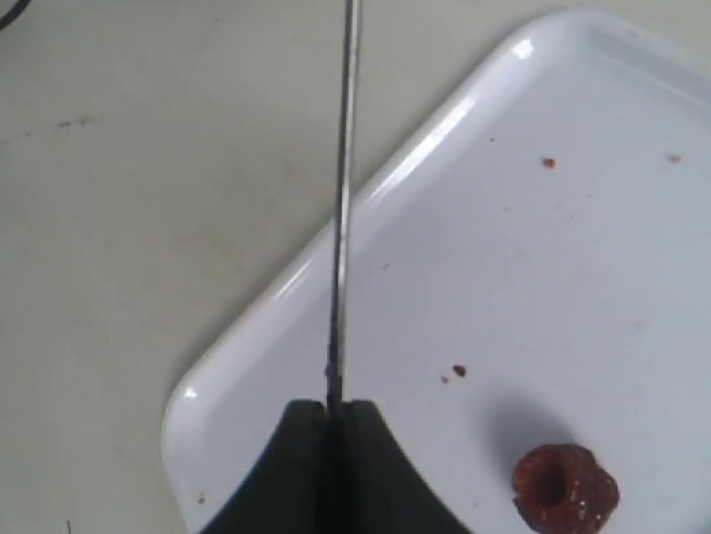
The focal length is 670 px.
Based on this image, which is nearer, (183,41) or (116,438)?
(116,438)

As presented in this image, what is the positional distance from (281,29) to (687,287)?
27.1 centimetres

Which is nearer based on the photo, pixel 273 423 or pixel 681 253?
pixel 681 253

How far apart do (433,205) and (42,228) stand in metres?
0.304

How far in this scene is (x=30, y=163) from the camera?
0.504 m

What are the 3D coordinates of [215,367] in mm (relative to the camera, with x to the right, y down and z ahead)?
(-64, 46, 301)

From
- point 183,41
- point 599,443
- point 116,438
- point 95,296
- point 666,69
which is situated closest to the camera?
point 599,443

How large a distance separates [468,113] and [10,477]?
310 mm

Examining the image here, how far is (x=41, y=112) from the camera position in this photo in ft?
1.730

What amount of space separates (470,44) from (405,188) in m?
0.075

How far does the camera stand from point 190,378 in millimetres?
304

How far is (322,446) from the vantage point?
0.324ft

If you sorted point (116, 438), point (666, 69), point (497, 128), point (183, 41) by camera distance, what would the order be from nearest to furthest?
point (666, 69) → point (497, 128) → point (116, 438) → point (183, 41)

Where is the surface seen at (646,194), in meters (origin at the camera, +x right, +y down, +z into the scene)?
(0.098, -0.024, 0.231)

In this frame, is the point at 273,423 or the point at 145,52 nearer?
the point at 273,423

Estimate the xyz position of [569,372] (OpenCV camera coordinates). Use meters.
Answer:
(0.069, 0.034, 0.221)

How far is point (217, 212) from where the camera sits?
357mm

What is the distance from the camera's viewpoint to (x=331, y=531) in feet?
0.353

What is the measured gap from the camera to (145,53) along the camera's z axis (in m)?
0.469

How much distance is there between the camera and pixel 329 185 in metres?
0.318

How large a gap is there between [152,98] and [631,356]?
34.7 cm

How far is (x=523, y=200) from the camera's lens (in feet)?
0.838

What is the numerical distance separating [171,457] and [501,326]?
0.515 ft
